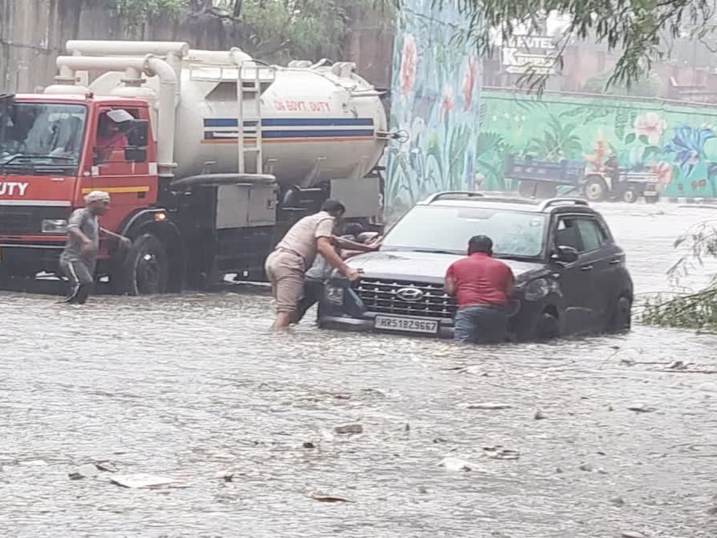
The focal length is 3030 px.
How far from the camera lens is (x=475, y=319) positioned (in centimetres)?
2619

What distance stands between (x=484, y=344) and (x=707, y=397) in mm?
4202

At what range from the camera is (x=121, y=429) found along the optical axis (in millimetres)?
17280

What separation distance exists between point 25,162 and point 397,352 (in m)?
9.18

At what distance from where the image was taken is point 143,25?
52870 millimetres

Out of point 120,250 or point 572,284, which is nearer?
point 572,284

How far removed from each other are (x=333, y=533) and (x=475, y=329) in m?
13.6

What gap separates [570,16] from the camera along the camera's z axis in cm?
2070

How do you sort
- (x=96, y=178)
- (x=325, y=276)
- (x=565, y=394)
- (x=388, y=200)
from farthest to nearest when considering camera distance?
1. (x=388, y=200)
2. (x=96, y=178)
3. (x=325, y=276)
4. (x=565, y=394)

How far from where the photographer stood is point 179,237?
36390 millimetres

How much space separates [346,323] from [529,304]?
1703 millimetres

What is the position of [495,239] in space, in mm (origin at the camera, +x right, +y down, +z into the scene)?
(1312, -281, 28947)

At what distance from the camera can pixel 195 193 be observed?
120 ft

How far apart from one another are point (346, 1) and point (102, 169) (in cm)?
2684

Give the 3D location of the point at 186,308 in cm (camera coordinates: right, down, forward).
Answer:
(-189, 43, 3334)

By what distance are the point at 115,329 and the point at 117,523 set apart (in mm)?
15281

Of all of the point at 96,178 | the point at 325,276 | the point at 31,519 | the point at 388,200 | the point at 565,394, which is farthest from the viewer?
the point at 388,200

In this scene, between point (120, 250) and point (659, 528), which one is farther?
point (120, 250)

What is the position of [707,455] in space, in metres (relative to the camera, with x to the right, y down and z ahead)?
(2.00, 1.07, 17.39)

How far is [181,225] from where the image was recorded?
121 ft

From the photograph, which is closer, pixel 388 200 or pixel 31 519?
pixel 31 519

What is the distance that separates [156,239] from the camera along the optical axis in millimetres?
35533

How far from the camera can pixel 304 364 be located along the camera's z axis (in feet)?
78.3
